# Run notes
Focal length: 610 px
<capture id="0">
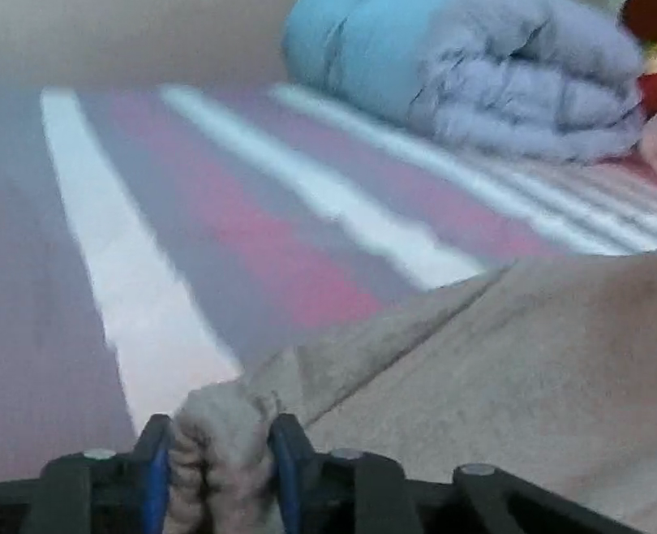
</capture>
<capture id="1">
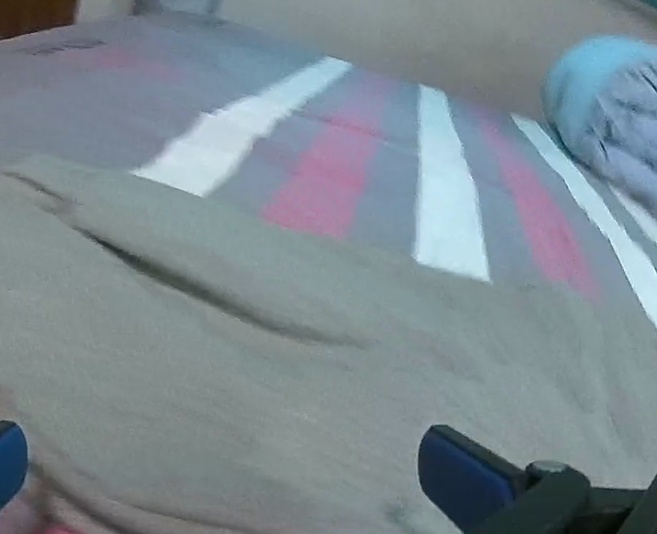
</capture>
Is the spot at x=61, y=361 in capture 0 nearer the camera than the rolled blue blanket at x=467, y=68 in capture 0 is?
yes
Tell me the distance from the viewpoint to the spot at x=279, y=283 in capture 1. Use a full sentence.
In camera coordinates, the spot at x=279, y=283 in capture 1 has a depth of 11.0 in.
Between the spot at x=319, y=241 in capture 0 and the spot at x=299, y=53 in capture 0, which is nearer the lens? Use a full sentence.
For the spot at x=299, y=53 in capture 0 versus the spot at x=319, y=241 in capture 0, closer to the camera is the spot at x=319, y=241 in capture 0.
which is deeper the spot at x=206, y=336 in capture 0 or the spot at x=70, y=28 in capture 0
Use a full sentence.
Comparing the spot at x=206, y=336 in capture 0 with the spot at x=70, y=28 in capture 0, the object at greater depth is the spot at x=70, y=28 in capture 0.
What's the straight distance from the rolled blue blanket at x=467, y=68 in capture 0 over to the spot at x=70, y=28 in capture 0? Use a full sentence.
Measured in 3D, the distance from the rolled blue blanket at x=467, y=68 in capture 0 to the spot at x=70, y=28 in capture 0 is 35.6 in.
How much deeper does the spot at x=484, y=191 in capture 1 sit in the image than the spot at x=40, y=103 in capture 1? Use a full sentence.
Seen from the camera, the spot at x=484, y=191 in capture 1 lies further off than the spot at x=40, y=103 in capture 1 by about 4.5 in.
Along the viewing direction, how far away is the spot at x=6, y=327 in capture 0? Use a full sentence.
The spot at x=6, y=327 in capture 0 sits 11.3 in from the camera.
